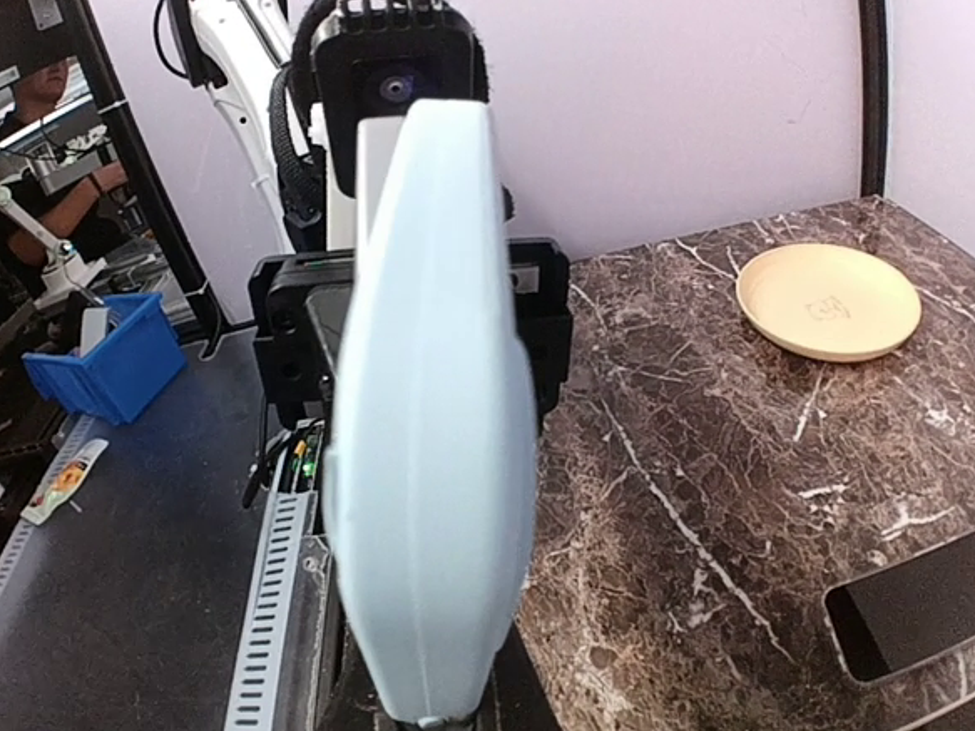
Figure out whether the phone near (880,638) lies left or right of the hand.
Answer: right
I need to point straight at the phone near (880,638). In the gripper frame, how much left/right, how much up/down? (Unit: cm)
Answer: right 26.3 cm and down 17.4 cm
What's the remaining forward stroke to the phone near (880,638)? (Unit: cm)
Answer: roughly 7.7 cm
